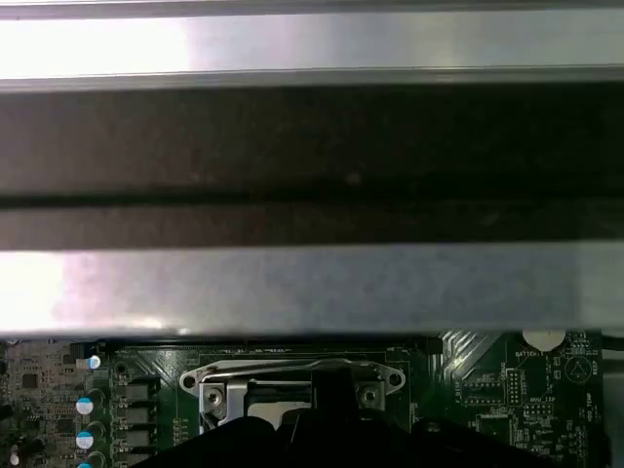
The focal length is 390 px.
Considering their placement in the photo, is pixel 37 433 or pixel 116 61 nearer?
pixel 37 433

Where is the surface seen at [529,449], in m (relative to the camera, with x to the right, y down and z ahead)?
(0.101, 0.097, 0.175)

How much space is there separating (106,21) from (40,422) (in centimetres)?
20.2

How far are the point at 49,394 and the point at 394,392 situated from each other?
159mm

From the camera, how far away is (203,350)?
6.95 inches

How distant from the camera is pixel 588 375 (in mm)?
176

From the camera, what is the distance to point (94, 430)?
0.17 m

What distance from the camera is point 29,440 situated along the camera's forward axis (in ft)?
0.58

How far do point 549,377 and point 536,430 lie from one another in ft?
0.08

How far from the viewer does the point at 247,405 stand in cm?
17.0

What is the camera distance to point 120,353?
0.580 ft

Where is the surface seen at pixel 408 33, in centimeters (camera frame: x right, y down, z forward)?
(5.2, -10.8, 20.2)

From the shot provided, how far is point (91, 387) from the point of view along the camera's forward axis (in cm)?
17.7

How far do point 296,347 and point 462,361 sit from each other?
0.08 meters

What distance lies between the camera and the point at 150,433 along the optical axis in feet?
0.57

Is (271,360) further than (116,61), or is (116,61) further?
(116,61)

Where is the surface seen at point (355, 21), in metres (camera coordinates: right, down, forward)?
(0.024, -0.114, 0.202)

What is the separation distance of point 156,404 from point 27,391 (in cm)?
6.0

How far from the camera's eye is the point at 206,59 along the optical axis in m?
0.20

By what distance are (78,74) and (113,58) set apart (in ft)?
0.07

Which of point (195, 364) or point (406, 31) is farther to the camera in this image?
point (406, 31)
